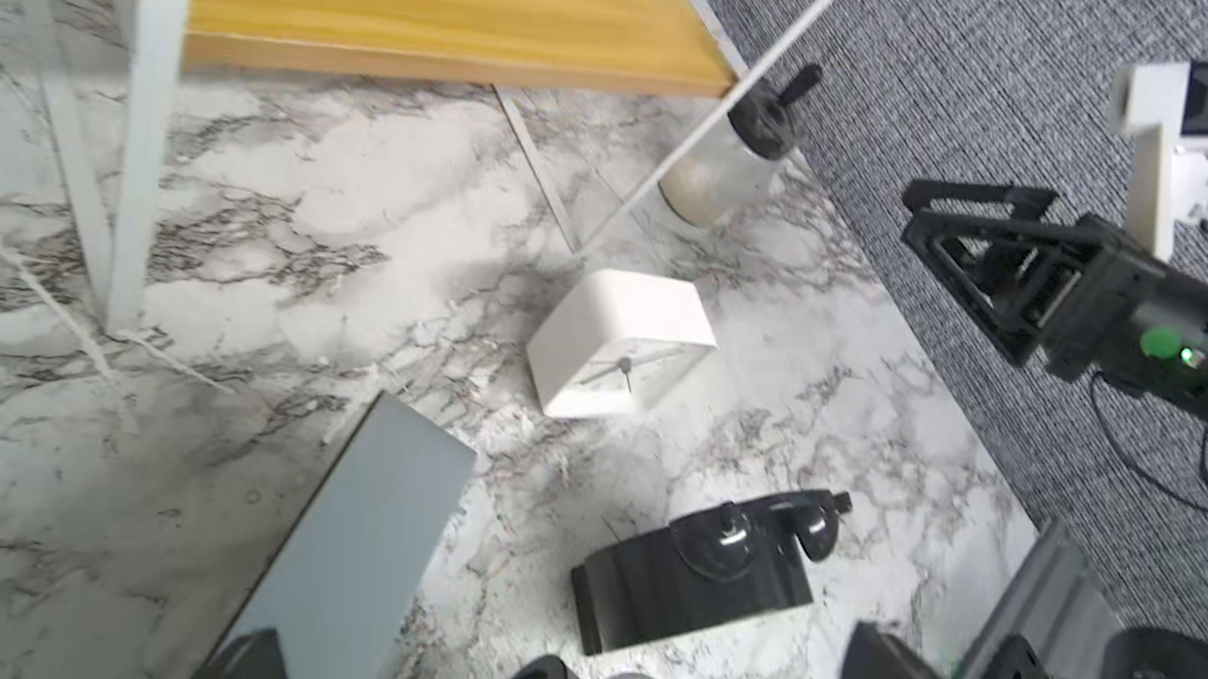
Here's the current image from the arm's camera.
(1) What's the actual width across the small white square clock in centimeters? Number only.
Solution: 10.2
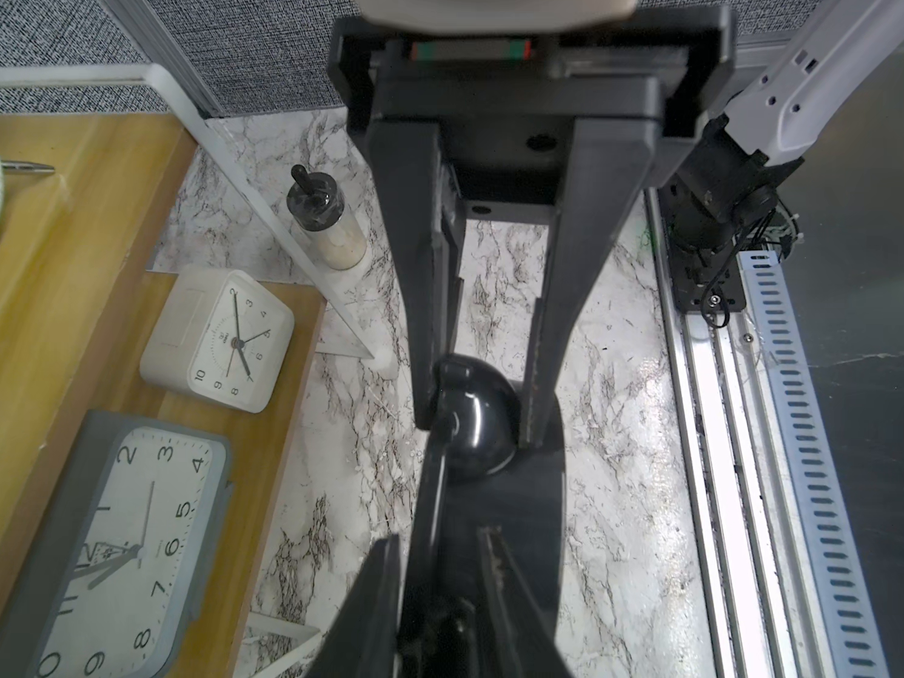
(2) What's the actual width across the small jar in centimeters? Number only.
Solution: 5.6
